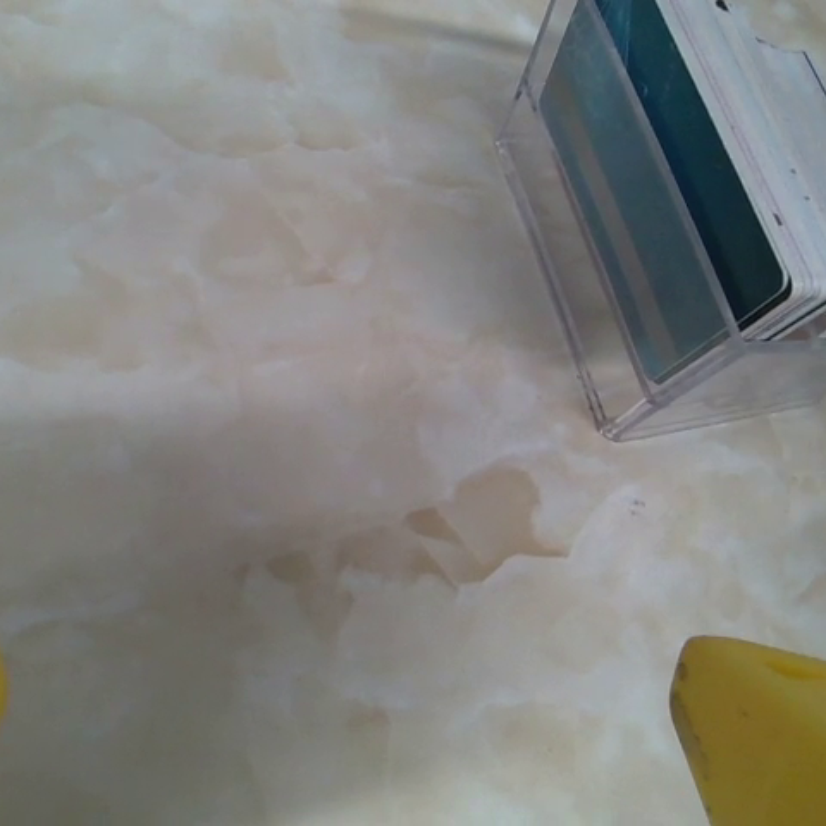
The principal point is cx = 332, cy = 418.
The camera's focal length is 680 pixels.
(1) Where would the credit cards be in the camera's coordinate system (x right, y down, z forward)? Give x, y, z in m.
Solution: (0.072, -0.046, 0.136)
